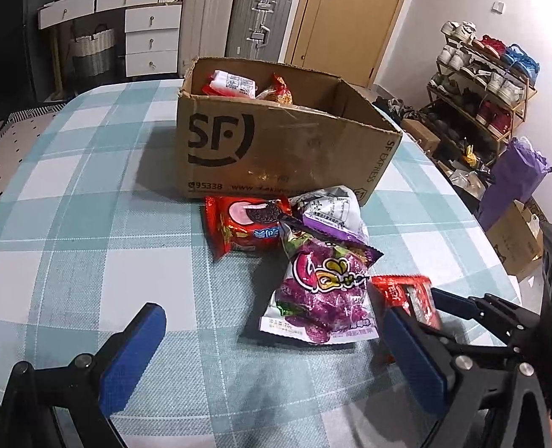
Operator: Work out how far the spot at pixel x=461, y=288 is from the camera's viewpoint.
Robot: Roughly 25.0 cm.
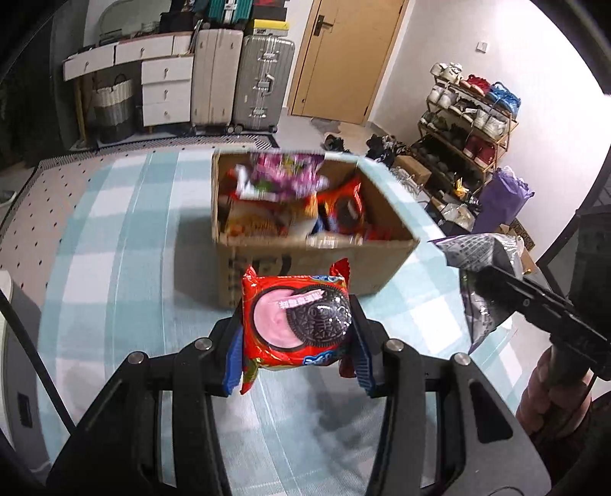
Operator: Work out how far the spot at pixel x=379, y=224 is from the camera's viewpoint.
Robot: Roughly 27.8 cm.
